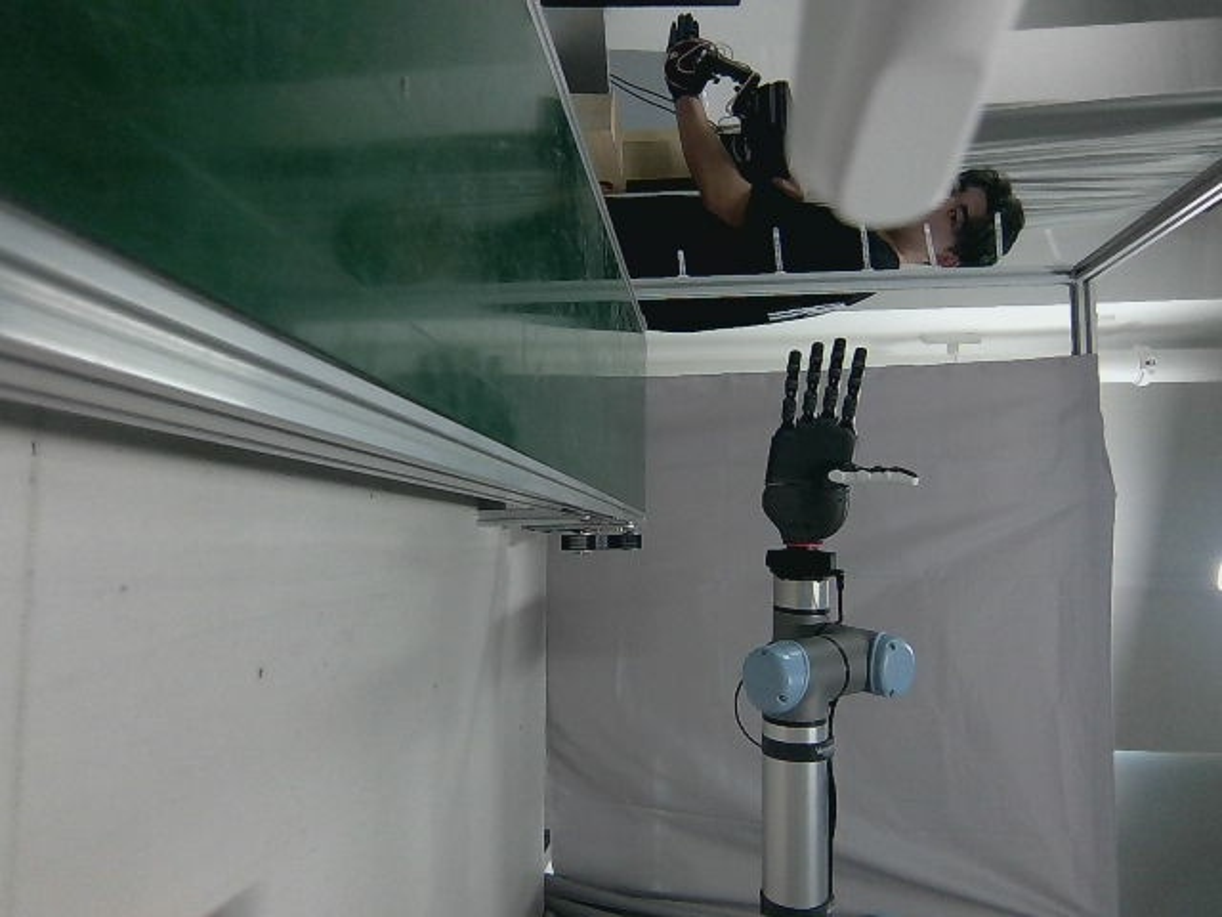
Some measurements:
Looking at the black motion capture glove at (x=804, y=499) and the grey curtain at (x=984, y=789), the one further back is the grey curtain.
